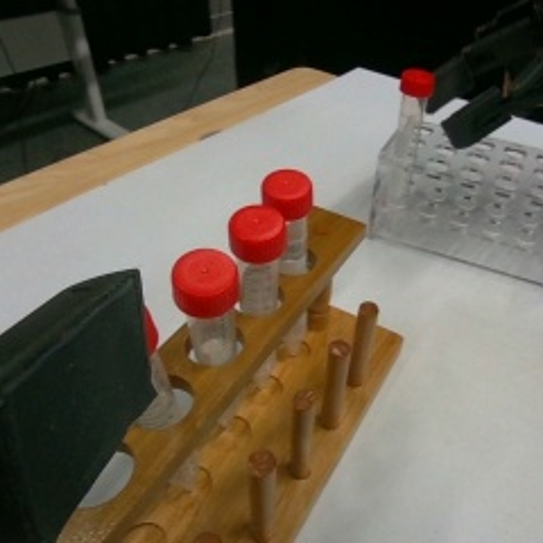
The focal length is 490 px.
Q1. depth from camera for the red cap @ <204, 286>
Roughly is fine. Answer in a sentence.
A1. The range from the camera to the red cap @ <204, 286> is 0.15 m.

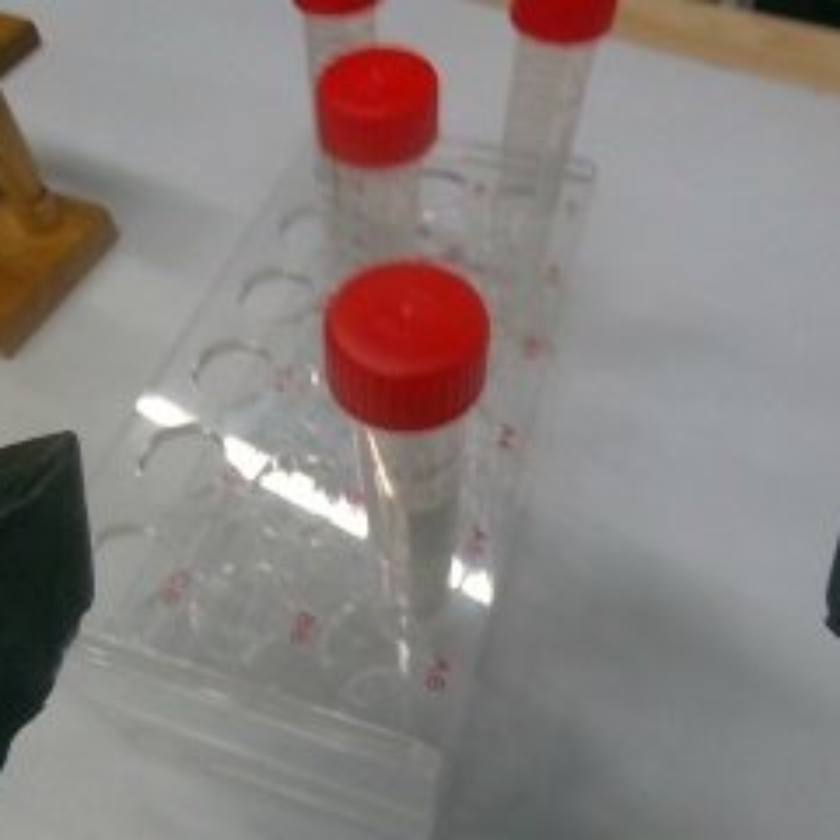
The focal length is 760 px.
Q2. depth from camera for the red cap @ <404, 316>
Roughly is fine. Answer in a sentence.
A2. The range from the camera to the red cap @ <404, 316> is 0.09 m.

